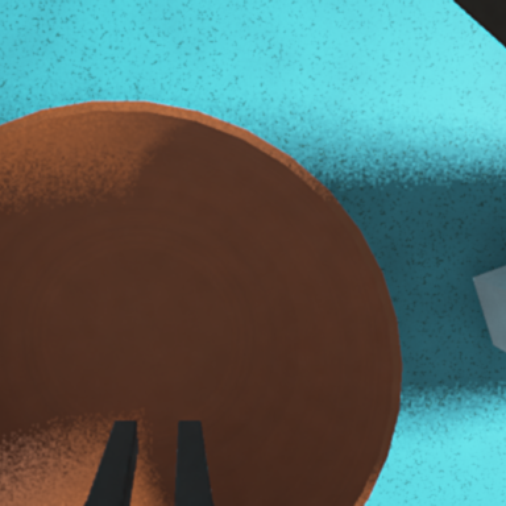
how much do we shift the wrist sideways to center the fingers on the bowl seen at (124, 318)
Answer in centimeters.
2.0 centimeters to the left to line up with the bowl seen at (124, 318).
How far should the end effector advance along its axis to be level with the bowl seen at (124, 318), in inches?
3.6 inches or so.
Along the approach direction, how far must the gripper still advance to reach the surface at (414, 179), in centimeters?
The surface at (414, 179) is 10.6 centimeters ahead.
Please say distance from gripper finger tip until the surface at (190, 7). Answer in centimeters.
The gap is 16.0 centimeters.
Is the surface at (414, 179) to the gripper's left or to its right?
Hmm, right.
